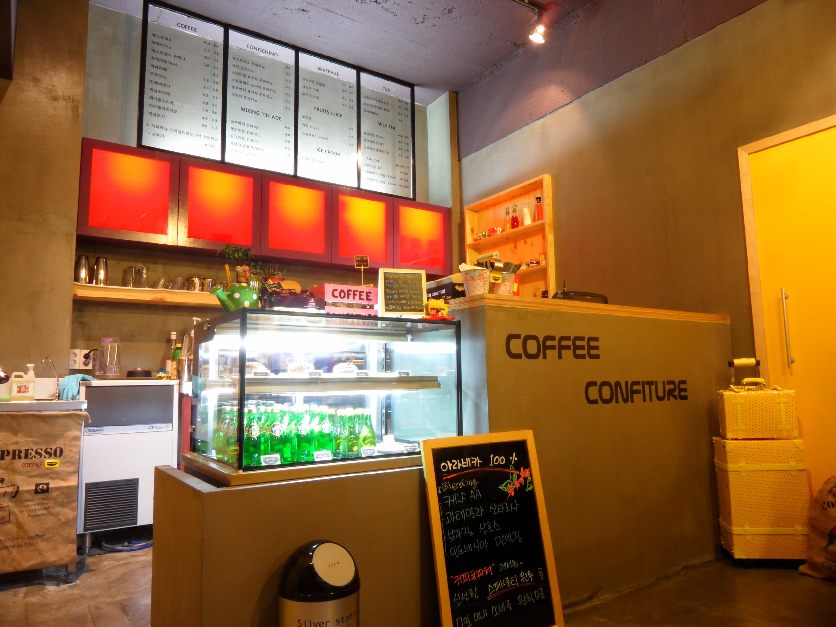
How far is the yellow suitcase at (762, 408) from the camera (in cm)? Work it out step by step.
Edges: (718, 411), (796, 411)
True span ≈ 38.0 cm
Apparent span = 796 − 718 = 78 px
Focal length ≈ 580 px
Distance = focal length × true span ÷ apparent span = 580 × 38.0 ÷ 78 = 282.6 cm
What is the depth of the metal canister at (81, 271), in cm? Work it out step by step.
Edges: (82, 254), (82, 283)
True span ≈ 18.0 cm
Apparent span = 283 − 254 = 29 px
Distance = focal length × true span ÷ apparent span = 580 × 18.0 ÷ 29 = 360.0 cm
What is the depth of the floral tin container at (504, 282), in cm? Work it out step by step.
Edges: (489, 283), (514, 283)
True span ≈ 10.0 cm
Apparent span = 514 − 489 = 25 px
Distance = focal length × true span ÷ apparent span = 580 × 10.0 ÷ 25 = 232.0 cm
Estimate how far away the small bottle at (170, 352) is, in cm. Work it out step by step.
Edges: (171, 331), (172, 379)
True span ≈ 30.6 cm
Apparent span = √((172 − 171)² + (379 − 331)²) = 48 px
Distance = focal length × true span ÷ apparent span = 580 × 30.6 ÷ 48 = 369.8 cm
